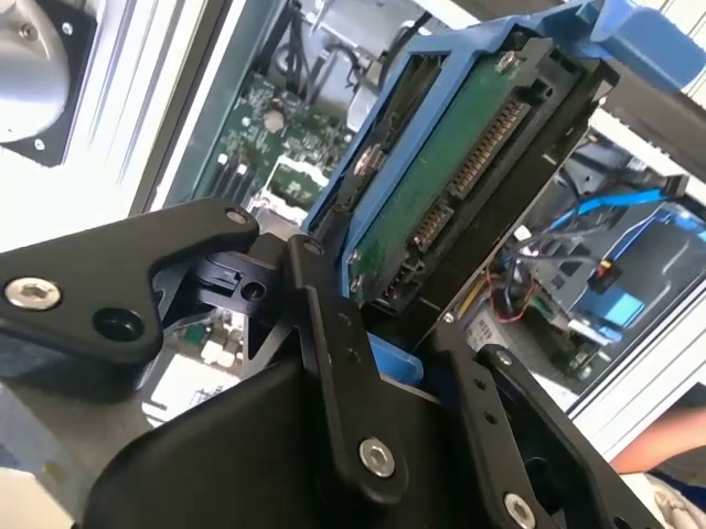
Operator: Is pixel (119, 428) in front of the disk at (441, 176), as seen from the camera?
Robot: Yes.
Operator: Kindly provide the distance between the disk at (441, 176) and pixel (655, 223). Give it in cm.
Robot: Around 39.0 cm.
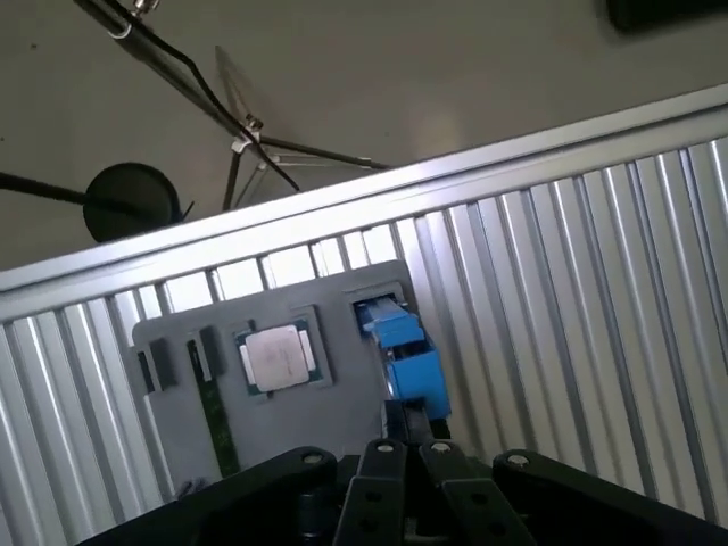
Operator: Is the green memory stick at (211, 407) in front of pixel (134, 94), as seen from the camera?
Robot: Yes.
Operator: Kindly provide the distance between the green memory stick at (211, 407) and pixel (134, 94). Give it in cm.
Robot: Around 107.9 cm.
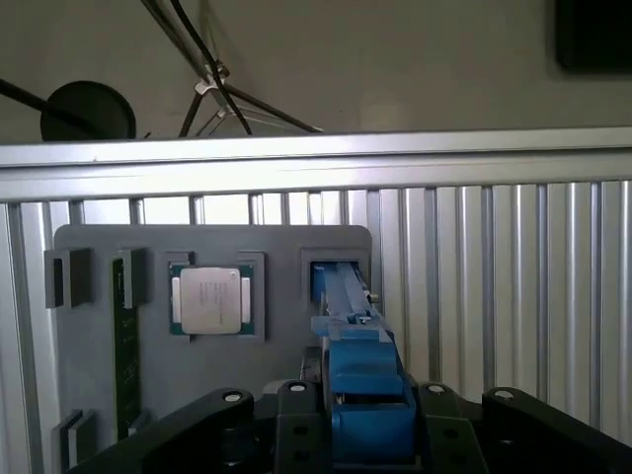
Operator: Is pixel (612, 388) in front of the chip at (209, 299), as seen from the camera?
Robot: No.
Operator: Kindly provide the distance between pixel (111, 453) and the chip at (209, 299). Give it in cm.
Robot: Around 16.4 cm.
